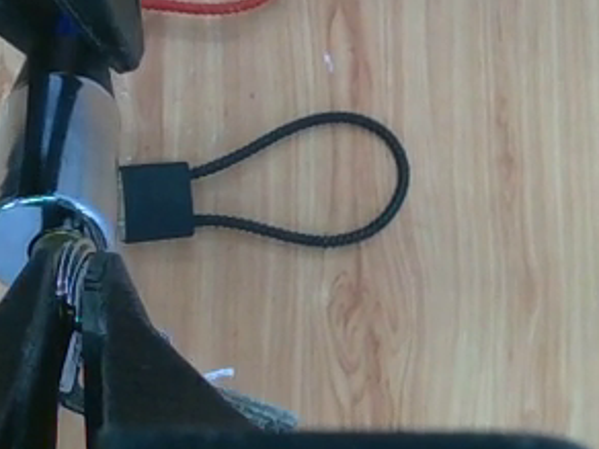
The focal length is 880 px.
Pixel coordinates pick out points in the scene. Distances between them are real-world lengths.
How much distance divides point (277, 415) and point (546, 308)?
0.472 ft

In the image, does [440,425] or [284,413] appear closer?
[284,413]

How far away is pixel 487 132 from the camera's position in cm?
45.0

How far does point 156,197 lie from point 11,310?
0.270 meters

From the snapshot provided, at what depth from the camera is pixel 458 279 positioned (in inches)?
17.52

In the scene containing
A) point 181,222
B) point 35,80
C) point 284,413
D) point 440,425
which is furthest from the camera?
point 440,425

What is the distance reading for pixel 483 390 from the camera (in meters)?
0.449

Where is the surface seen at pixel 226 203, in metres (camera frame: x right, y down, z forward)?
(-0.034, -0.010, 0.407)

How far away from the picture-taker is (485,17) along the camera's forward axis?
450 mm

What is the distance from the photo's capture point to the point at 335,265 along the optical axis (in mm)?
424

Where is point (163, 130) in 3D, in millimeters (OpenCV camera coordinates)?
(-62, -43, 397)

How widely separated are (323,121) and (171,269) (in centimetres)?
9.9

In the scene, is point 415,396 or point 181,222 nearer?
point 181,222

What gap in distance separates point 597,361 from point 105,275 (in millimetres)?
384

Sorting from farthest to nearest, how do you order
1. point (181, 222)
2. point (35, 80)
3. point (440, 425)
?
point (440, 425) > point (181, 222) > point (35, 80)

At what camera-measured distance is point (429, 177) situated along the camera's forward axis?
0.440 meters

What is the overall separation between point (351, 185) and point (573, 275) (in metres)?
0.120

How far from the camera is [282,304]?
416 millimetres

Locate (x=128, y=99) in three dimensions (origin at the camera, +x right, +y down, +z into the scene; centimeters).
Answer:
(-7.8, -5.7, 39.1)

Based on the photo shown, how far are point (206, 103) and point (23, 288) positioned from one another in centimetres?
29.1

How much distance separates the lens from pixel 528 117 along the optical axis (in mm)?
457

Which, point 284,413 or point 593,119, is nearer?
point 284,413

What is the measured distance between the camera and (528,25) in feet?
1.501
